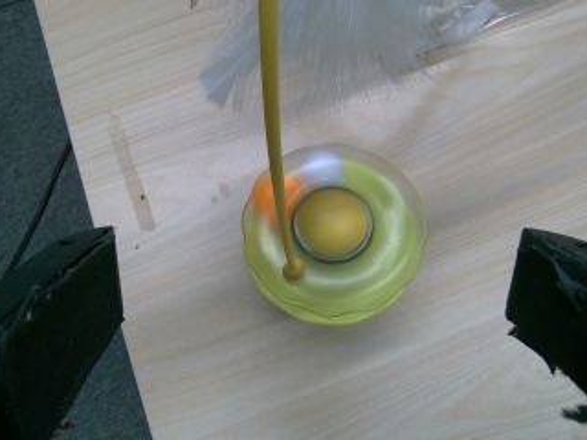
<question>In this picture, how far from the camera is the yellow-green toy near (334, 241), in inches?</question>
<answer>It's 7 in away.</answer>
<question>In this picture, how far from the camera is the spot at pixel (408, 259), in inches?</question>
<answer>It's 7 in away.</answer>
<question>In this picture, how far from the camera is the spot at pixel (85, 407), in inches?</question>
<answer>It's 32 in away.</answer>
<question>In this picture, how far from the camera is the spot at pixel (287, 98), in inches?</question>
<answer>It's 10 in away.</answer>
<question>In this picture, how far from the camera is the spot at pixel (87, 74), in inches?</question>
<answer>It's 11 in away.</answer>
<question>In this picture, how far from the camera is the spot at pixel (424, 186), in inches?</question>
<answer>It's 10 in away.</answer>
